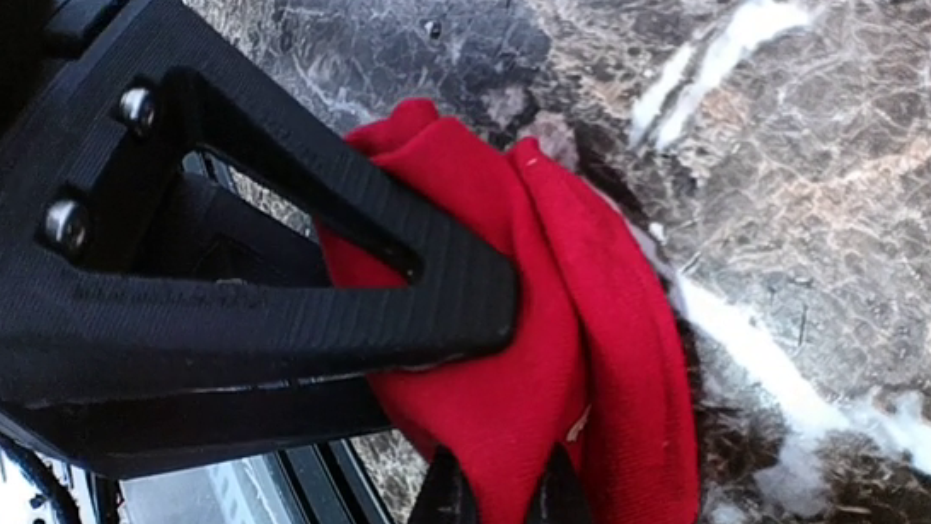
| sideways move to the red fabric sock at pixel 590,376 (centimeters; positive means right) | +1.3 |
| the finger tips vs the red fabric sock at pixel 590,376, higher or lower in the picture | lower |
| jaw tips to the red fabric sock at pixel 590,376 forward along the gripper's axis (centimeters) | 1.1 |
